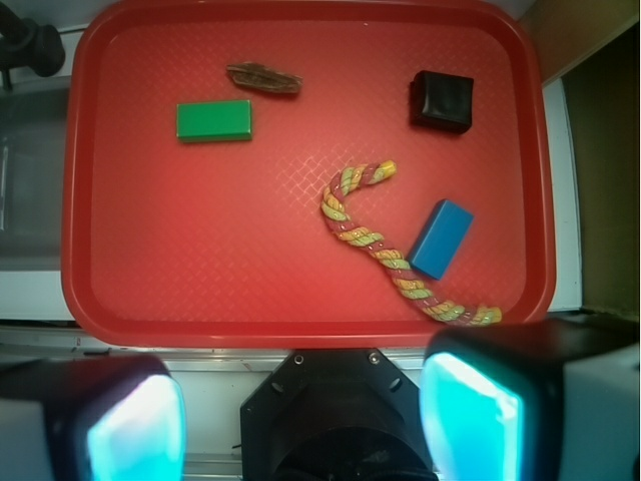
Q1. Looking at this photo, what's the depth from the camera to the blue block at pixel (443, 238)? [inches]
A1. 10 inches

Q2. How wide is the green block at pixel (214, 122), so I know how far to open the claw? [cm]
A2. 3 centimetres

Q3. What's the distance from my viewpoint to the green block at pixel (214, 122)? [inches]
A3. 10 inches

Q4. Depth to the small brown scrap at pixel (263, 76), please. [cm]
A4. 27 centimetres

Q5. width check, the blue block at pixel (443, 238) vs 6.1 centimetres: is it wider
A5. No

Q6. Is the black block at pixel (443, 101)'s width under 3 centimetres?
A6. No

